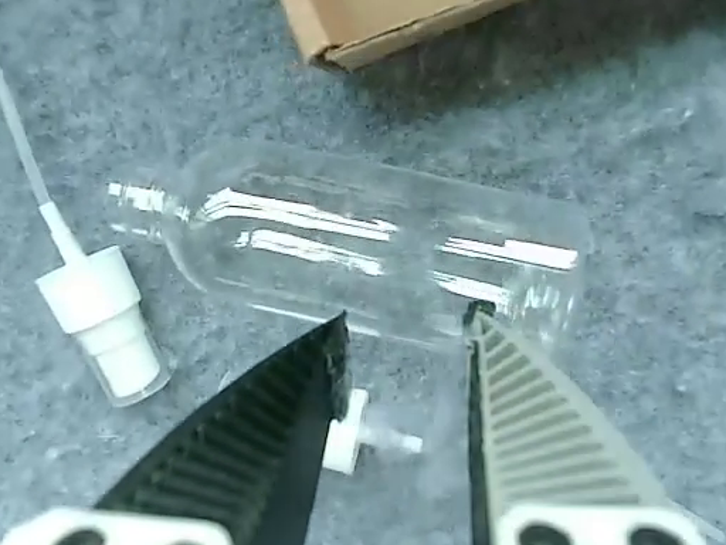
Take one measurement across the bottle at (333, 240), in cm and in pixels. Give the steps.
Actual size: about 13.3 cm
Edge pixels: (108, 193), (578, 292)
Size in pixels = sqrt((578 - 108)^2 + (292 - 193)^2) = 480 px
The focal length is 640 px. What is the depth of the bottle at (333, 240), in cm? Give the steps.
Depth = focal length * actual size / size in pixels = 640 * 13.3 / 480 = 17.7 cm
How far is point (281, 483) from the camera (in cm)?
9.5
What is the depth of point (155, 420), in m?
0.194
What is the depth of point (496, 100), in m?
0.164
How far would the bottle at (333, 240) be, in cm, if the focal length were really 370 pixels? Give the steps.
Depth = focal length * actual size / size in pixels = 370 * 13.3 / 480 = 10.3 cm
